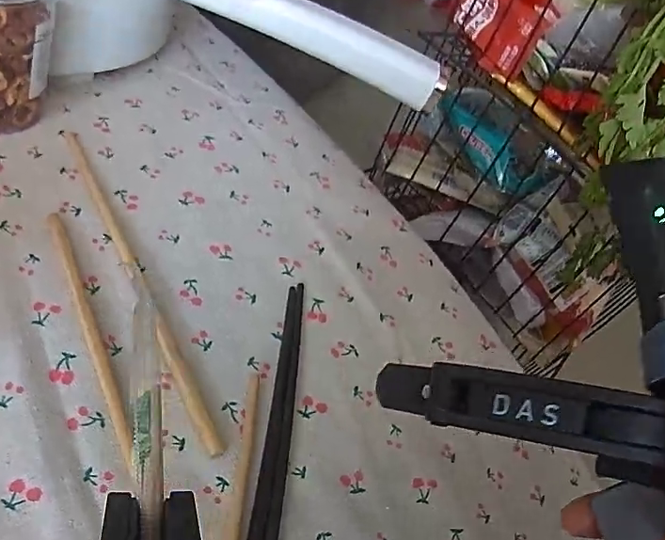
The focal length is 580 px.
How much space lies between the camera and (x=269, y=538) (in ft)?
0.76

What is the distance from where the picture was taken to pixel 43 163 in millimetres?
329

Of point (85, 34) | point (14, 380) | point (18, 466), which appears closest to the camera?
point (18, 466)

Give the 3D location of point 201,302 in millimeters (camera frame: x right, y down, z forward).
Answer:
(-71, 18, 310)

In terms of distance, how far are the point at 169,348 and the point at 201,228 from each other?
9.9 centimetres

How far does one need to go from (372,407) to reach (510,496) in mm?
100

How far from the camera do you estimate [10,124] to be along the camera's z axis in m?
0.33

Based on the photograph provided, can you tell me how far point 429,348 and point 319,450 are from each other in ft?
0.37

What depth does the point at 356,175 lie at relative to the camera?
461mm

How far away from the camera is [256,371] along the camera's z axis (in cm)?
29.4

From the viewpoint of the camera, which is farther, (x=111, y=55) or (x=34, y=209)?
(x=111, y=55)

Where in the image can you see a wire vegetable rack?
[592,122]

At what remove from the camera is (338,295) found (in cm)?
35.9

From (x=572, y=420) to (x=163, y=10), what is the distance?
398mm

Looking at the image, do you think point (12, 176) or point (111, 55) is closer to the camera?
point (12, 176)

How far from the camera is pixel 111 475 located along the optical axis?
222mm

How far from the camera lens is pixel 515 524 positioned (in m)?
0.30

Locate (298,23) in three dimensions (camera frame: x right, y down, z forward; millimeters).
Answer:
(-14, -178, 394)
